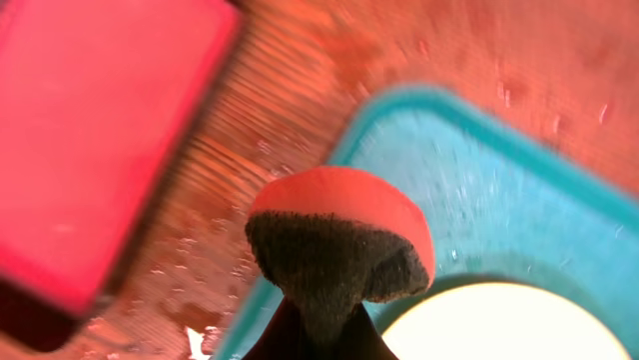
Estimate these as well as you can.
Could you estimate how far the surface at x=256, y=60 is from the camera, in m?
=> Its depth is about 0.237m.
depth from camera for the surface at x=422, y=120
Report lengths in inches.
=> 9.1in or so.
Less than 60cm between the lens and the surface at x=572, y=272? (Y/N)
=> Y
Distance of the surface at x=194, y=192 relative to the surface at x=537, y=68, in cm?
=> roughly 26.2cm
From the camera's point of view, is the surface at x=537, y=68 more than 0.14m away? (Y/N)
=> Y
